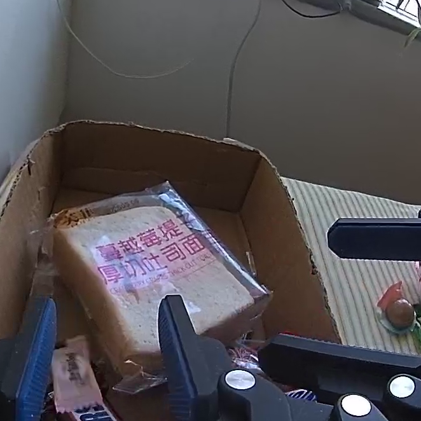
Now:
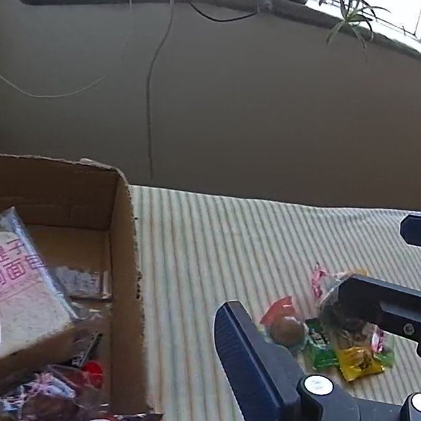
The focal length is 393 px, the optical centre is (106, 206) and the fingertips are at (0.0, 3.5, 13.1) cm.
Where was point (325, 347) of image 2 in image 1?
out of view
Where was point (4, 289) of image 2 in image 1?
[185, 264]
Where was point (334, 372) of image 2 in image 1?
out of view
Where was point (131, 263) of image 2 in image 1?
[296, 241]
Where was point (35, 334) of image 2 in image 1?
[223, 310]
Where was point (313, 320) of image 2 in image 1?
[417, 305]
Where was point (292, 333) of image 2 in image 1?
[405, 315]
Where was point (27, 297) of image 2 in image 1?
[204, 274]
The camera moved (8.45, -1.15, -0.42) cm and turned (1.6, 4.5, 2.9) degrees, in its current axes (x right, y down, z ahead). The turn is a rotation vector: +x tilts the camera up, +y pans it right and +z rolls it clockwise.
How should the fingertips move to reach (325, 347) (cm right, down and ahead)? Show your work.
In image 1: out of view, so can't triangulate
Depth ≈ 24.5 cm
Right of the camera ≈ 16.2 cm
Down from the camera ≈ 10.5 cm
Offset = (right, down, depth) − fingertips = (16.2, 10.5, 24.5) − (0.0, 3.5, 13.1) = (16.2, 7.0, 11.4) cm
Between the fingers? no
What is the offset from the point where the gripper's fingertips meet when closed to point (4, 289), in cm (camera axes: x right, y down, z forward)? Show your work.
In image 1: (185, 264)
Lens distortion: small
With the camera's turn undone = (185, 264) rotated by (-1.6, -4.5, -2.9) degrees = (157, 271)
Shift in x = 157 − 4 = 153 px
Pixels from centre = 157 − 106 = 51 px
Depth = (focal length × move right − pixels from centre × move ahead) / shift = (393 × 8.45 − 51 × (-0.42)) / 153 = (3320.85 − (-21.42)) / 153 = 3342.27 / 153 = 21.8 cm
Right of the camera ≈ -5.9 cm
Down from the camera ≈ 4.8 cm
Offset = (right, down, depth) − fingertips = (-5.9, 4.8, 21.8) − (0.0, 3.5, 13.1) = (-5.9, 1.3, 8.7) cm
Between the fingers? no
